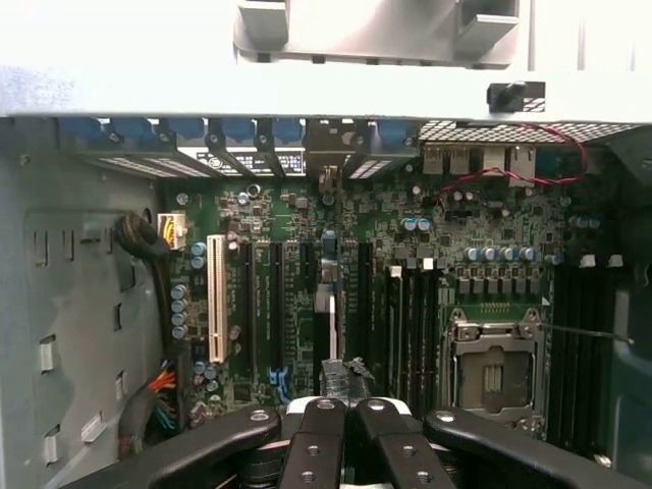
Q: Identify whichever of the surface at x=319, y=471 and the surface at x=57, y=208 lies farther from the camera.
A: the surface at x=57, y=208
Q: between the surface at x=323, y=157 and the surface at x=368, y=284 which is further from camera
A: the surface at x=368, y=284
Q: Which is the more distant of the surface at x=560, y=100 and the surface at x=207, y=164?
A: the surface at x=207, y=164
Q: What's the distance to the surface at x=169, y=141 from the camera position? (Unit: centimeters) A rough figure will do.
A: 17 cm
